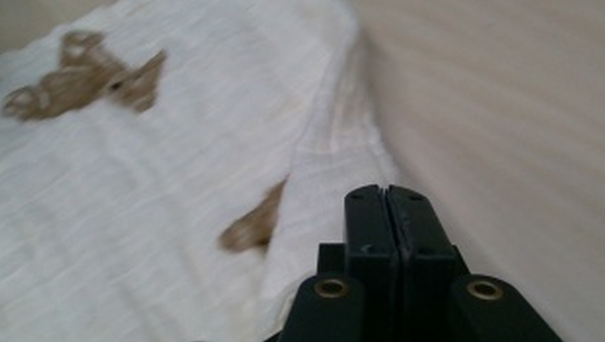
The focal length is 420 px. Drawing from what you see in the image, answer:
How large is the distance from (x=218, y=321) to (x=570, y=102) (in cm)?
16.1

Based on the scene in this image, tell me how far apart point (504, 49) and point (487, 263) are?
0.106 metres

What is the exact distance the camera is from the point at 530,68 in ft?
0.588

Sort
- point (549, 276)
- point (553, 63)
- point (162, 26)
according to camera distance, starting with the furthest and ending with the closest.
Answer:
point (162, 26)
point (553, 63)
point (549, 276)

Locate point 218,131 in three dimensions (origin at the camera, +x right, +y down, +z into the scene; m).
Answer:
(-0.036, -0.017, 0.193)

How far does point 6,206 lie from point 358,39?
0.173 meters

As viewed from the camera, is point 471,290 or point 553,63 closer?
point 471,290

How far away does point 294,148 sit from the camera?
0.577ft

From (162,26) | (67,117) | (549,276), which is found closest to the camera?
(549,276)

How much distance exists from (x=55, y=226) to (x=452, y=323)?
0.170 m

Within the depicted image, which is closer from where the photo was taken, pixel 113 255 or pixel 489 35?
pixel 113 255

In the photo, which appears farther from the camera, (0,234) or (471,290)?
(0,234)

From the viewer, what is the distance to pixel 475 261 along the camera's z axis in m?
0.138

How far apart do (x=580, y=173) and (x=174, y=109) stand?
17.5 centimetres

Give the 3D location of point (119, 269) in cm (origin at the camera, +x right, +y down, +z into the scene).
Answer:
(-6.8, 3.7, 16.3)

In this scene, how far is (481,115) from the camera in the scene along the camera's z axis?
0.170m

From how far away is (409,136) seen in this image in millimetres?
171

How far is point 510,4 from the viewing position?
203 millimetres

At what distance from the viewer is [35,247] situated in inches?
6.95

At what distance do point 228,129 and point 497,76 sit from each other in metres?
0.121

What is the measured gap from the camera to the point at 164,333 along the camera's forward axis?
0.479 ft

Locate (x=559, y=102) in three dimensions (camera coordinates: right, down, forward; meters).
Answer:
(0.106, -0.029, 0.167)

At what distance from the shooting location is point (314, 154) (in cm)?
17.1
